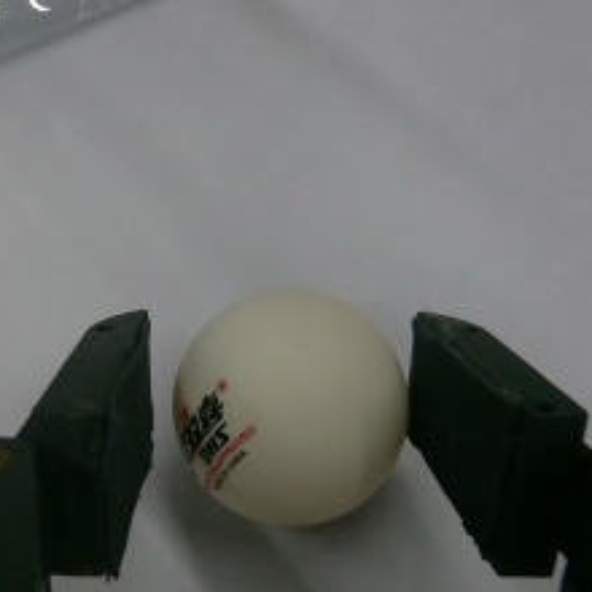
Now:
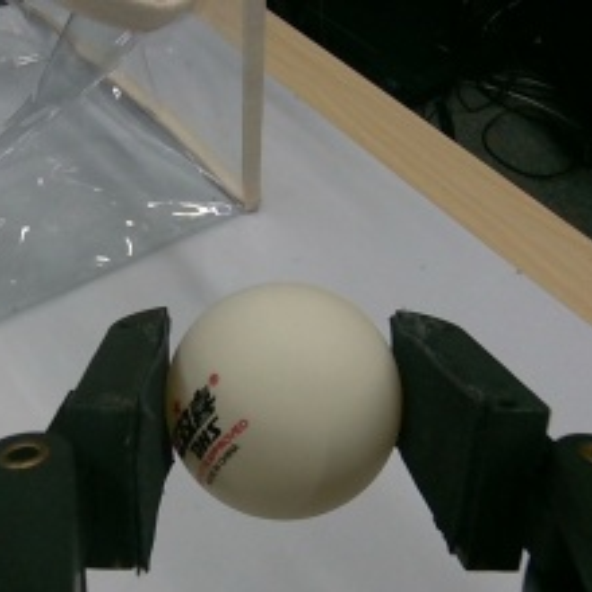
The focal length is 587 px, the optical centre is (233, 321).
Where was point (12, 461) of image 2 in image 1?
on the gripper
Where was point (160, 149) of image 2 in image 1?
out of view
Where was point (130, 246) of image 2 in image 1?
out of view
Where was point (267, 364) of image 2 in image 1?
moved
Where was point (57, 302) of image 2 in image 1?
[49, 50]
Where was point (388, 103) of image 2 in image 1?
out of view
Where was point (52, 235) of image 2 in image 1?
out of view
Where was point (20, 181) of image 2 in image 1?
out of view
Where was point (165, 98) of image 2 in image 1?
out of view
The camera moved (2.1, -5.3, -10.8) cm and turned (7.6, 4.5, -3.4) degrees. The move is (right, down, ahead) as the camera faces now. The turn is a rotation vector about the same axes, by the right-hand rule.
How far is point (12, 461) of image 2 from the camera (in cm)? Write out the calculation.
Same point in image 1: it moves with the camera, so can't triangulate
Depth ≈ 6.6 cm
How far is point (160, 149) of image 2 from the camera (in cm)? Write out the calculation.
Same point in image 1: out of view, so can't triangulate
Depth ≈ 37.1 cm
